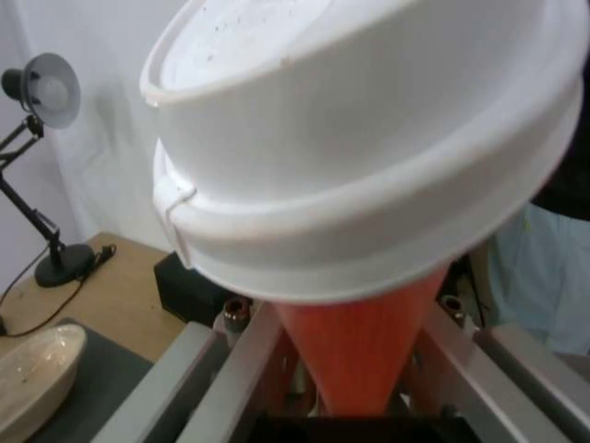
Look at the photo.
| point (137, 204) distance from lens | 37 inches |
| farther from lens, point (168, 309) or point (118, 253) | point (118, 253) |
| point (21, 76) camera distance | 25 inches |
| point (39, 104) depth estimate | 26 inches |
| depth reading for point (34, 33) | 35 inches |
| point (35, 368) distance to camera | 23 inches |
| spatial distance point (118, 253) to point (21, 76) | 17 inches |
